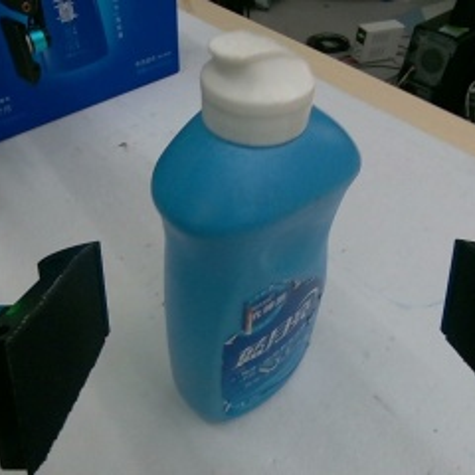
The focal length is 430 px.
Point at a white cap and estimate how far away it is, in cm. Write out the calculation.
Position in the image: (256, 78)
Edge pixels: (203, 77), (312, 104)
Span in the image = √((312 − 203)² + (104 − 77)²) = 112 px
Physical span ≈ 3.1 cm
Distance = focal length × physical span ÷ span in the image = 430 × 3.1 ÷ 112 = 11.9 cm
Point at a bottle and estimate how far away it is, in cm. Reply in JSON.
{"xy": [256, 169], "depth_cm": 12.1}
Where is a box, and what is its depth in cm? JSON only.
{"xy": [18, 62], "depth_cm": 28.9}
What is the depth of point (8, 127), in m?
0.412
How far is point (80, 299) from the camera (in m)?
0.088
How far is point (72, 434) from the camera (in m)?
0.238
